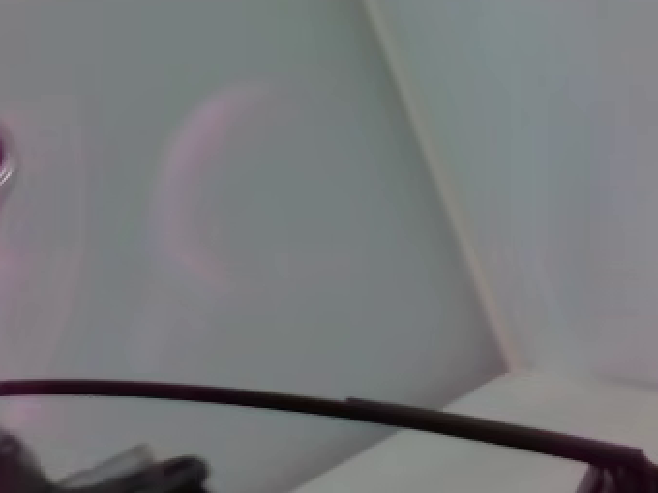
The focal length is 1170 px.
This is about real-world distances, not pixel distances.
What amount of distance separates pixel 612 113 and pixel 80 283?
12.78 inches

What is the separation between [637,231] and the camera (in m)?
0.643

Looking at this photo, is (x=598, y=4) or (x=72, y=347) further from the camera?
(x=72, y=347)

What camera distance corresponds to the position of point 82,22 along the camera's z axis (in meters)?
0.698

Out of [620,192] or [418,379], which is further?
[418,379]

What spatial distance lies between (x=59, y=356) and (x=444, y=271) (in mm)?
262

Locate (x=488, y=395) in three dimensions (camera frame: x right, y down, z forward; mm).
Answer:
(104, 98, 783)

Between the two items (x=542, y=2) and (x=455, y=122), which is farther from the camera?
(x=455, y=122)

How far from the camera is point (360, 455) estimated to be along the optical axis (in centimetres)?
76.7

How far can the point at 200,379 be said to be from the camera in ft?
2.436

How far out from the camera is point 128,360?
0.724m

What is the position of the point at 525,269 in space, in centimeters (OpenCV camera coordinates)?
(12.3, 1.5, 75.3)

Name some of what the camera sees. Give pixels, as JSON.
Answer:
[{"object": "glasses", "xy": [244, 403]}]

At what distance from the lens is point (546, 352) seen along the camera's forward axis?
2.540ft

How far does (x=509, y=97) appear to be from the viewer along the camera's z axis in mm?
683

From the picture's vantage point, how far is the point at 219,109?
0.734m

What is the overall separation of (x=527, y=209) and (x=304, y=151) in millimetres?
145

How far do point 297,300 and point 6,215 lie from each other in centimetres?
19.4
